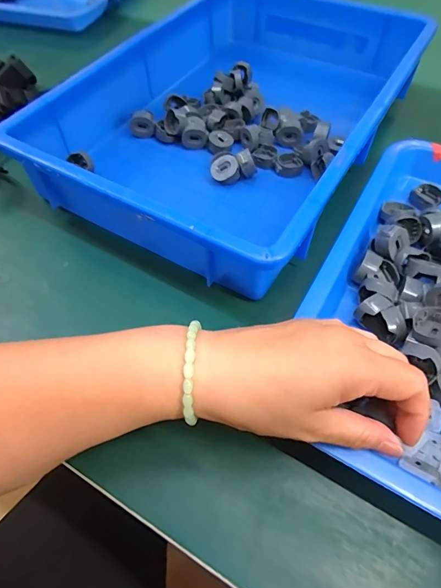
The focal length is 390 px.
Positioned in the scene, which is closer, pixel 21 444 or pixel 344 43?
pixel 21 444

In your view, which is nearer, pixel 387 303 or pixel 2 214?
pixel 387 303

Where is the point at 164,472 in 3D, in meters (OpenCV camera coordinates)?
(-0.036, 0.114, 0.250)

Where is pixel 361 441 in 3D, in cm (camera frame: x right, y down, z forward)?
(7.9, 8.3, 22.4)

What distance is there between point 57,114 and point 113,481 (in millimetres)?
331

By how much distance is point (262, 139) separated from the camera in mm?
413

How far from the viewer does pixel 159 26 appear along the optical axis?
0.443 meters

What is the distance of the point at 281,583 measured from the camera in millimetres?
224

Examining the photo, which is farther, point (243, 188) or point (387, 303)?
point (243, 188)

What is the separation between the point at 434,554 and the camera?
9.25 inches

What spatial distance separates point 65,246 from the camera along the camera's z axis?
36.3 centimetres

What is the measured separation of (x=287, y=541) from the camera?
0.235 m

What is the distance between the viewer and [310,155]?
39.8cm

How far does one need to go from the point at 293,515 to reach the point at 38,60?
0.627 m

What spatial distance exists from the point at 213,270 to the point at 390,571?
0.220 metres

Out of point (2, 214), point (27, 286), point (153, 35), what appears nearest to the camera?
point (27, 286)

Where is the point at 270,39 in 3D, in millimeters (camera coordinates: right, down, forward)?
(72, -369, 560)

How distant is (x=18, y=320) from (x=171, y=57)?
38.0 centimetres

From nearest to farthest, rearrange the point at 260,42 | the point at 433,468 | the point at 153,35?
1. the point at 433,468
2. the point at 153,35
3. the point at 260,42

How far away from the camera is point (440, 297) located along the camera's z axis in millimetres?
282

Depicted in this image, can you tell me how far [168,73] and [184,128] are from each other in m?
0.135

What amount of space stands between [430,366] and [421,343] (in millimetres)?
16

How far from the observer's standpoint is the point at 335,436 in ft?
0.724
